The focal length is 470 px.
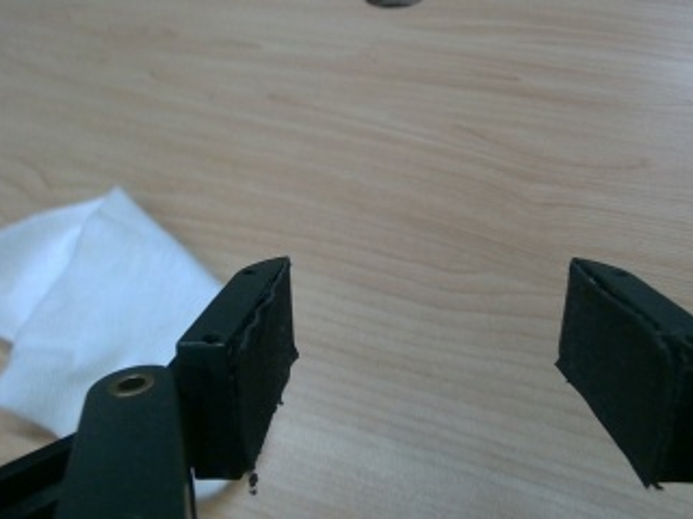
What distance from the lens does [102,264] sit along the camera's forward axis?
0.188 metres

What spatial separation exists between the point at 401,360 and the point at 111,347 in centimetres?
10.2

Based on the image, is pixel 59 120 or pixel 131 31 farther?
pixel 131 31

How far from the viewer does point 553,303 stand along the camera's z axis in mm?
176

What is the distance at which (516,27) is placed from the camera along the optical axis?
31.5 cm

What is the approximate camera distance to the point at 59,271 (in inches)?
8.01

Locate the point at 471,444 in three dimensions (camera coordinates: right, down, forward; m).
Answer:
(0.040, 0.059, 0.147)

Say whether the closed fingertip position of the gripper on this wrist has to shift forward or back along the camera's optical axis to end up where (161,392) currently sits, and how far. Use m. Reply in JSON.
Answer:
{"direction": "back", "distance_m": 0.043}

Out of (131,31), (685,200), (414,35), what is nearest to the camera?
(685,200)

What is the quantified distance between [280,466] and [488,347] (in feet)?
0.268

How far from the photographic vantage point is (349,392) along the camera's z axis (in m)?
0.164

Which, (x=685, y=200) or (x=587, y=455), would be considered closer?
(x=587, y=455)

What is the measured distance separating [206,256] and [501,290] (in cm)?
12.6

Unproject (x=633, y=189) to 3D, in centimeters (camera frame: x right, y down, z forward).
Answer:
(13.5, -3.3, 20.9)

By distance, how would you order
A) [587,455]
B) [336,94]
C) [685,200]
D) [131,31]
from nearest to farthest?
[587,455] < [685,200] < [336,94] < [131,31]

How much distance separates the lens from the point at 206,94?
11.60 inches

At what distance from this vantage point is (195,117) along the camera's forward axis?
280 millimetres

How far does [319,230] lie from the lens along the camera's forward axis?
214mm

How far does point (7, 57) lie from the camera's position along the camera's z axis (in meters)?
0.348

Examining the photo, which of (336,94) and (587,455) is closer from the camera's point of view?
(587,455)

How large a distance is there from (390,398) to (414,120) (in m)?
0.161

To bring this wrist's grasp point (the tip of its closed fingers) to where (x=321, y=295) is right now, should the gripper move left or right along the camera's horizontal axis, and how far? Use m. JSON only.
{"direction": "left", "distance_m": 0.028}

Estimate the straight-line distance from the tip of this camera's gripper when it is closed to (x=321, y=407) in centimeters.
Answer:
7.2

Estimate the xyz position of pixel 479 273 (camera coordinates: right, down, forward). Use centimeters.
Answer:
(5.5, 0.6, 18.9)

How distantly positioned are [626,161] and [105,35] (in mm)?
361

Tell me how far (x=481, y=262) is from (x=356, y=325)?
59 mm

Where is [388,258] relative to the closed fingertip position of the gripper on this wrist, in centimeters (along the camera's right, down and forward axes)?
(0.0, -0.7, 8.8)
